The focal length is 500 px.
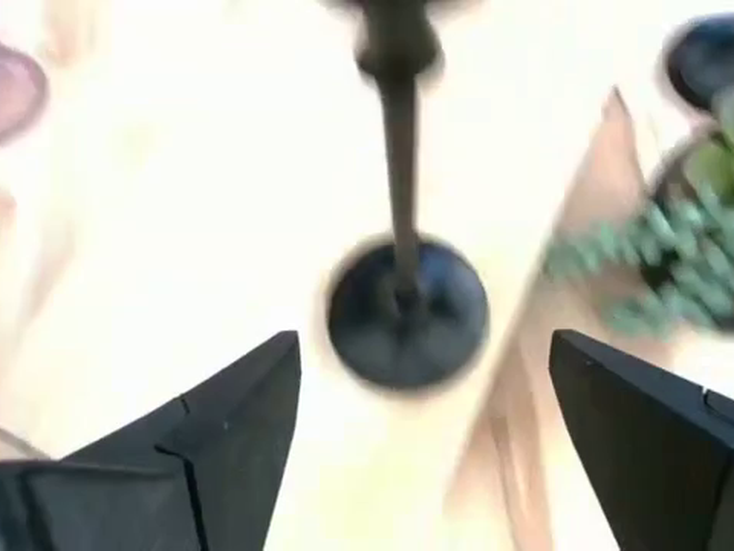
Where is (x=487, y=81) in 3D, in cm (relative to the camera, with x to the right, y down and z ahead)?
(6.4, -10.2, 25.9)

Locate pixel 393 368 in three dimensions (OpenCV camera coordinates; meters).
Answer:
(0.011, 0.037, 0.200)

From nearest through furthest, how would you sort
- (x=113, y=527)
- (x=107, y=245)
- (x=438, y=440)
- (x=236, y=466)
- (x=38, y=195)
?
(x=113, y=527), (x=236, y=466), (x=438, y=440), (x=107, y=245), (x=38, y=195)

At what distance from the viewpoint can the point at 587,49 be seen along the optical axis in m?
0.263

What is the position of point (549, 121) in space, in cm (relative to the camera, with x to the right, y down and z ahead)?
(9.4, -7.9, 25.1)

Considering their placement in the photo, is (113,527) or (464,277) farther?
(464,277)

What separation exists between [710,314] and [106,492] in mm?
222

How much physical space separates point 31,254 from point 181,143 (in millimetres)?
119

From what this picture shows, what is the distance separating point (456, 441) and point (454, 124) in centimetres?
15.4

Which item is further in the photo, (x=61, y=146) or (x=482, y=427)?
(x=61, y=146)

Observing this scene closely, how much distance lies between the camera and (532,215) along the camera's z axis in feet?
0.767

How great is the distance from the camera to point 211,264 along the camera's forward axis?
0.233 m

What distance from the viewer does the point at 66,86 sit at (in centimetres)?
32.3

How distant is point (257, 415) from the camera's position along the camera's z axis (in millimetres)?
79

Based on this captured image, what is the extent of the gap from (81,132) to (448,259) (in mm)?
244

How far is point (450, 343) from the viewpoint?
0.655 feet

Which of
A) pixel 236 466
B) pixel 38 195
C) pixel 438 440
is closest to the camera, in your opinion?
pixel 236 466

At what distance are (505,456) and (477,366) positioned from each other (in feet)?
0.196

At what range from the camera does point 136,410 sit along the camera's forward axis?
0.712ft

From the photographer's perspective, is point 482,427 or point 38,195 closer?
point 482,427

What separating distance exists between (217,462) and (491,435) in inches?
8.03

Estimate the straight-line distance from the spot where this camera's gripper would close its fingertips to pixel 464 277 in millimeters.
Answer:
108

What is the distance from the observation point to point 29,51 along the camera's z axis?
0.333 metres

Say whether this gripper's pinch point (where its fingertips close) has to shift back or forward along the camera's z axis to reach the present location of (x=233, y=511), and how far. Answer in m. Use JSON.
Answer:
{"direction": "back", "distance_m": 0.038}

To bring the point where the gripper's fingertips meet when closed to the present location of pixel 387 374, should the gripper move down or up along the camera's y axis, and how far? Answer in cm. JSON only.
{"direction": "down", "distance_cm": 2.1}

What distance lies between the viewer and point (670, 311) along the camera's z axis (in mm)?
206

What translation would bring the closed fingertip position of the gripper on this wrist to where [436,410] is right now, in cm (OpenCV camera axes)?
(1.4, 3.8, 9.9)
